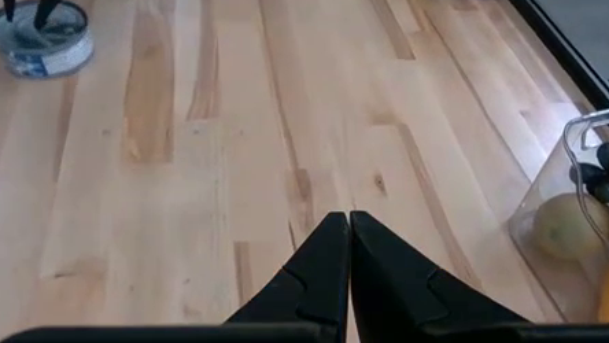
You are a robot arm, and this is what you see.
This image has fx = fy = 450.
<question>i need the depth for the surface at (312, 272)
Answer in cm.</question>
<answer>roughly 7 centimetres</answer>
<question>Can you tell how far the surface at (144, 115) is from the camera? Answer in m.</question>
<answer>roughly 0.40 metres</answer>
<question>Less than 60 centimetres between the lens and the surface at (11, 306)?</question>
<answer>yes</answer>
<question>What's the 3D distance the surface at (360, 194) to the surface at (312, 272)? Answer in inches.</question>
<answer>roughly 12 inches</answer>
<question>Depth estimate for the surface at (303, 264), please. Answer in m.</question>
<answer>roughly 0.08 metres</answer>
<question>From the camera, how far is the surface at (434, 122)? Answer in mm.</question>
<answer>roughly 439 millimetres</answer>
